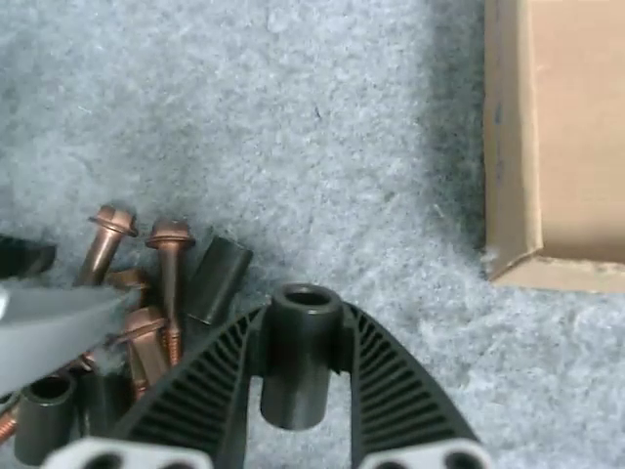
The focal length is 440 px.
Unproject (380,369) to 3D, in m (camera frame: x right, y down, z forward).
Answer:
(0.013, 0.031, 0.100)

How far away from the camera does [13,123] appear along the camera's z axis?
221mm

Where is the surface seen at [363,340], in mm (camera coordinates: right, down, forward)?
(10, 27, 113)

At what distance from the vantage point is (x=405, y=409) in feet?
0.288

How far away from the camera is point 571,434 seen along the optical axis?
15.2 cm

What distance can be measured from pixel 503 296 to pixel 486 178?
4.7 centimetres

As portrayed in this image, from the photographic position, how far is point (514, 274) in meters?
0.146

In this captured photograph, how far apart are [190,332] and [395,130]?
0.122 meters

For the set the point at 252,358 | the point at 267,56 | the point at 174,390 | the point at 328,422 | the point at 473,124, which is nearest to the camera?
the point at 174,390

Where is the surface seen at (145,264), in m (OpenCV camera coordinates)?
(-0.076, 0.013, 0.190)

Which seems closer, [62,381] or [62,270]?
[62,381]

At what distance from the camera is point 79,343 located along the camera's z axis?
0.137 m

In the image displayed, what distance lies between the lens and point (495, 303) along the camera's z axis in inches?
6.62

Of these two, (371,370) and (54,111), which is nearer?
(371,370)

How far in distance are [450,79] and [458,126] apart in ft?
0.079

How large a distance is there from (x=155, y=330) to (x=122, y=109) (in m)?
0.114

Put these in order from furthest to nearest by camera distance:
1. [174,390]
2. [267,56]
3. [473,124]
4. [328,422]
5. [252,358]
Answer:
1. [267,56]
2. [473,124]
3. [328,422]
4. [252,358]
5. [174,390]

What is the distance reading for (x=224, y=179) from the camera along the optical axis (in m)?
0.197

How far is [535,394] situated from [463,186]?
8.3 cm

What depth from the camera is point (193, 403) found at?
0.086 m

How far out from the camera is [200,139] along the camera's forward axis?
0.205 metres

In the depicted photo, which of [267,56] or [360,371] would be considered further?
[267,56]

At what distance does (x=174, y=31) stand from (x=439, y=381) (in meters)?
0.207
